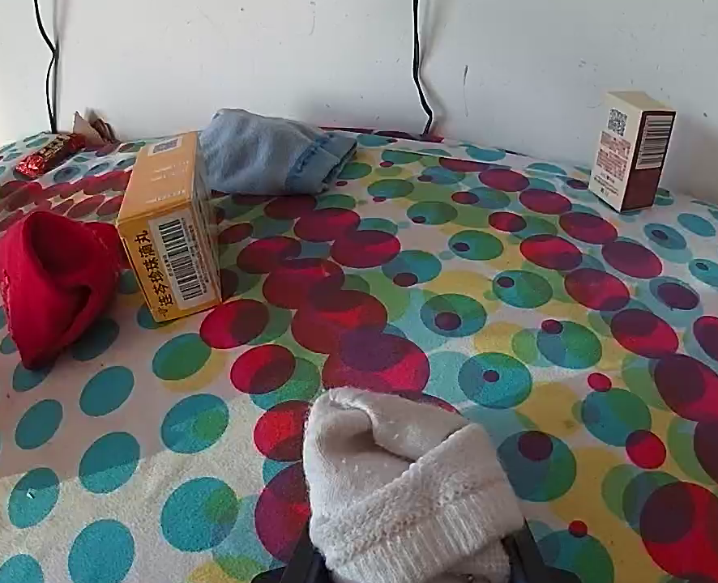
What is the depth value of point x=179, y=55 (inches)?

13.6 inches

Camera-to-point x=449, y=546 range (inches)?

3.3 inches

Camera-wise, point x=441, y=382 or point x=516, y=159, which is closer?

point x=441, y=382

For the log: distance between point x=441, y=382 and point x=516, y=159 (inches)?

7.4 inches

